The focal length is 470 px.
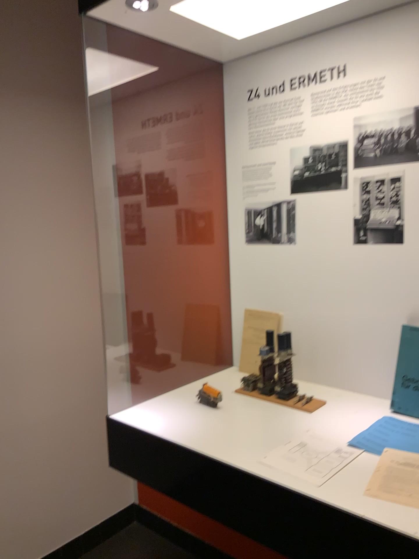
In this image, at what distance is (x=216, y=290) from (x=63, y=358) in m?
0.73

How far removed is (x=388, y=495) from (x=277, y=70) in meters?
1.23

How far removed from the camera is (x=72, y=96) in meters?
1.98

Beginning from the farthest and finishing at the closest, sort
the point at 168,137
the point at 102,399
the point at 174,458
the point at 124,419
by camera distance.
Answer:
the point at 102,399, the point at 168,137, the point at 124,419, the point at 174,458

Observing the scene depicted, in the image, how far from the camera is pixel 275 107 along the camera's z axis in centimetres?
151

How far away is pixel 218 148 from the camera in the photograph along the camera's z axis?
68.1 inches

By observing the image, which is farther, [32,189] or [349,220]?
[32,189]

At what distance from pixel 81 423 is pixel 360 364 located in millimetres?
1279

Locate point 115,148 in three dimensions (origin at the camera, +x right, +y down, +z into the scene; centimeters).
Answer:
(-42, -56, 209)

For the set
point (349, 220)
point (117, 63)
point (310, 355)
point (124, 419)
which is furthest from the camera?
point (117, 63)

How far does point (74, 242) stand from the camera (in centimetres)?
201

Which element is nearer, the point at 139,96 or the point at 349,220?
the point at 349,220

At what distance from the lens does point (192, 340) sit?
6.35ft

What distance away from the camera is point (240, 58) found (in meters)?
1.57

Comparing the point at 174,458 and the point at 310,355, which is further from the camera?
the point at 310,355

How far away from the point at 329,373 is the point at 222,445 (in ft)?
1.65

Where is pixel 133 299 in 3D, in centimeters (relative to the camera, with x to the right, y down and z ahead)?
(-35, 12, 215)

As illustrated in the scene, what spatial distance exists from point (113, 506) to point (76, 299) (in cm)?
103

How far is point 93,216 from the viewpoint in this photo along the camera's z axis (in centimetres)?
209

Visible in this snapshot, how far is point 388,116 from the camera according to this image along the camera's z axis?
50.3 inches

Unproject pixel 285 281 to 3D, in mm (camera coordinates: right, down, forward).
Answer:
(256, 28, 1553)

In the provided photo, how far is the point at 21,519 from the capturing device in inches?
74.0

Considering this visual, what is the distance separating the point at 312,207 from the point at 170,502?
152 centimetres
